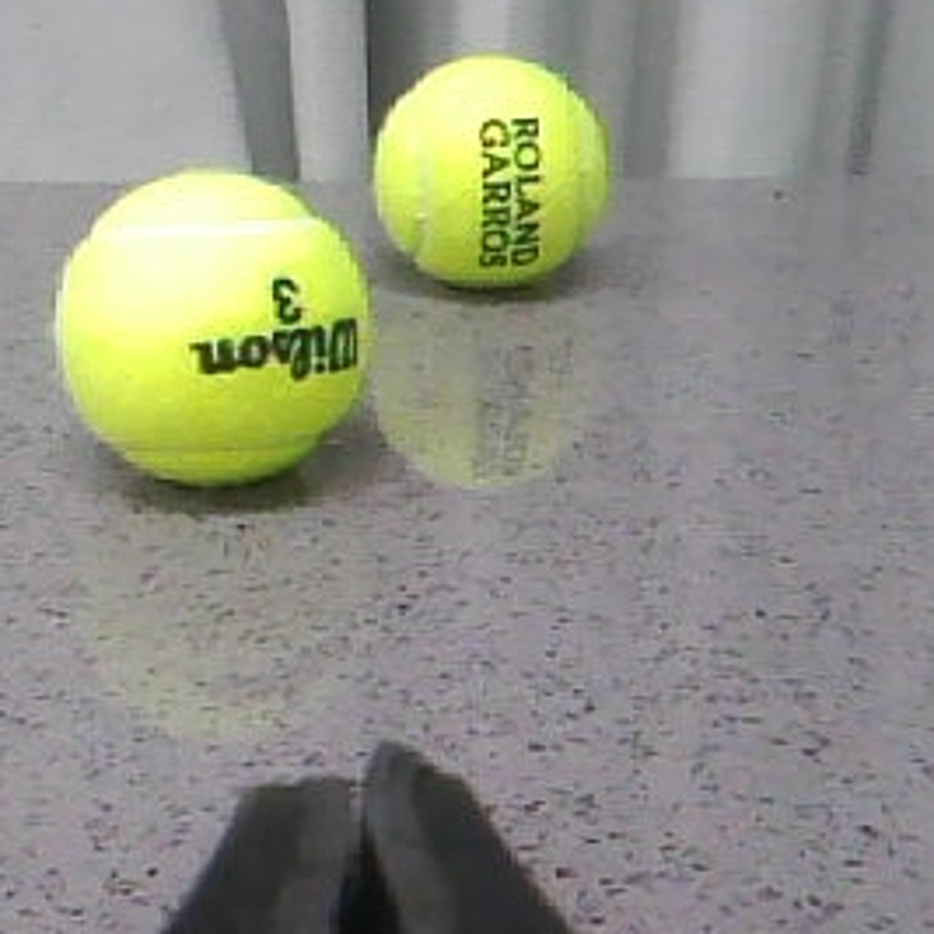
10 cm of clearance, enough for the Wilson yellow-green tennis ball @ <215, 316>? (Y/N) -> Y.
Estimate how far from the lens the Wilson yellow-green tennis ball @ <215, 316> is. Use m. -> 0.346
